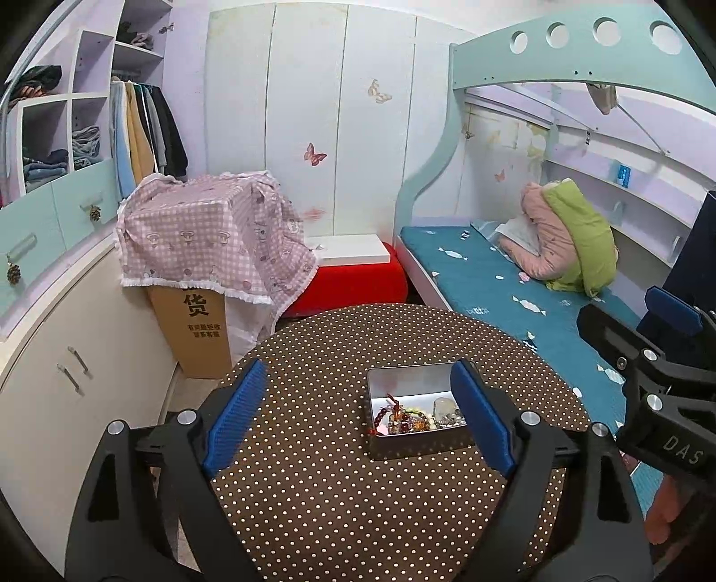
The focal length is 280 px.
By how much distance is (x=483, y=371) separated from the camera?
39.8 centimetres

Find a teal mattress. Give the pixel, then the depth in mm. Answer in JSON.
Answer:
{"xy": [505, 286], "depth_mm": 1163}

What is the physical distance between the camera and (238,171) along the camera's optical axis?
1343mm

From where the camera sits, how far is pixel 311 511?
8.59 inches

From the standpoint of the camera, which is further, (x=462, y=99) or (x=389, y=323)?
(x=462, y=99)

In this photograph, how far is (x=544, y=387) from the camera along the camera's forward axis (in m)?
0.355

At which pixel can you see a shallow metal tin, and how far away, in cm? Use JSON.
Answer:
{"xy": [404, 385], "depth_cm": 34.4}

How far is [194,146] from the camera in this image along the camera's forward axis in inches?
45.05

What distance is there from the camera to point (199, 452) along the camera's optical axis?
6.2cm

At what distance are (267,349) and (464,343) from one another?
1.110 ft

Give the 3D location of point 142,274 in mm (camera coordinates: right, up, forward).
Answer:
(-804, 49, 790)

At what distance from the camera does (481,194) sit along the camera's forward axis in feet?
5.394

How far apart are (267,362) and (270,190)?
3.229 ft

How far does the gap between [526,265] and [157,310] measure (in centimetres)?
177.6

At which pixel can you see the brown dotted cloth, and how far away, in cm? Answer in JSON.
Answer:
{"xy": [340, 501], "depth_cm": 23.2}

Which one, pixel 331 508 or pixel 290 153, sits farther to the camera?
pixel 290 153

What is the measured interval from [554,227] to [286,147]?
4.840 feet

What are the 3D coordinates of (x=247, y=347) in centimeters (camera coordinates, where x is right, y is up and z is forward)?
(-45.2, -24.4, 103.8)

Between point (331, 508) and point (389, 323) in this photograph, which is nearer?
point (331, 508)

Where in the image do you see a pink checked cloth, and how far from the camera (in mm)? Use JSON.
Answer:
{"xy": [210, 237], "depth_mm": 806}

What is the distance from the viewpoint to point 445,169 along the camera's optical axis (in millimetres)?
1528
